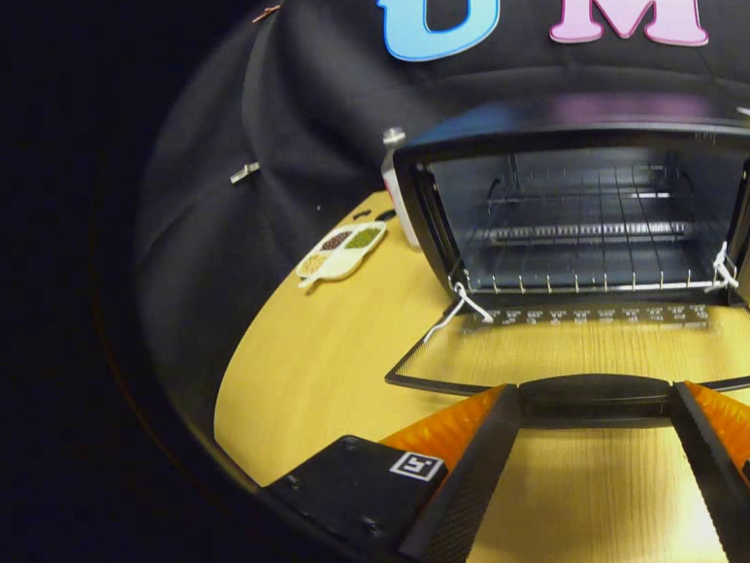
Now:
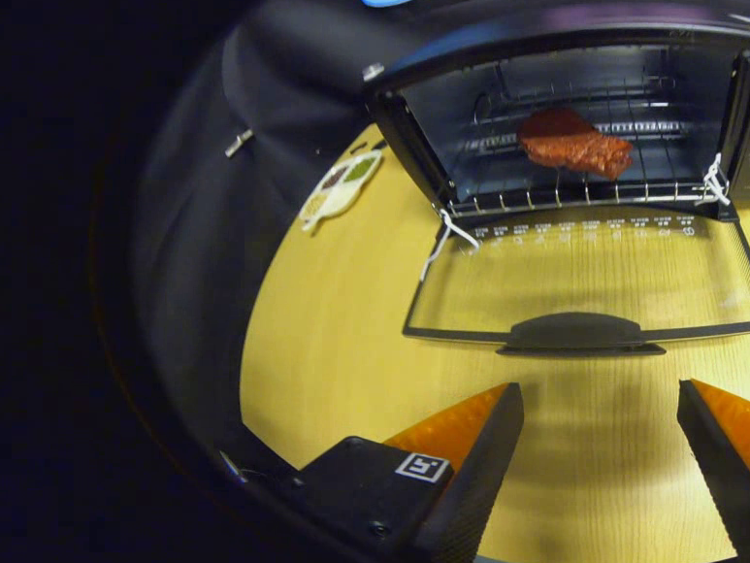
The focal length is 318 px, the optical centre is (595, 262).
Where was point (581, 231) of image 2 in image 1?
[596, 318]
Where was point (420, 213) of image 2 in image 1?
[426, 294]
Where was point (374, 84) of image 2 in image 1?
[407, 152]
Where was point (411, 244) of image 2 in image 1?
[415, 321]
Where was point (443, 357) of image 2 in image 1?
hidden
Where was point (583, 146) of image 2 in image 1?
moved
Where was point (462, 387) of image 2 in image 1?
hidden
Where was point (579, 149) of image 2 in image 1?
moved
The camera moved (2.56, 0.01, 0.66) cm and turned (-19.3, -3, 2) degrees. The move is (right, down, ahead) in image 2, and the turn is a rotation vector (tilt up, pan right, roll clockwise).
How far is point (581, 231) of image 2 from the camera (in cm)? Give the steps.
Match in image 1: (596, 318)
Lens distortion: too large to triangulate
Estimated depth ≈ 28.4 cm
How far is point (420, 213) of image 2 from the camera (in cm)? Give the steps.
Match in image 1: (426, 294)
Lens distortion: too large to triangulate
Estimated depth ≈ 32.9 cm
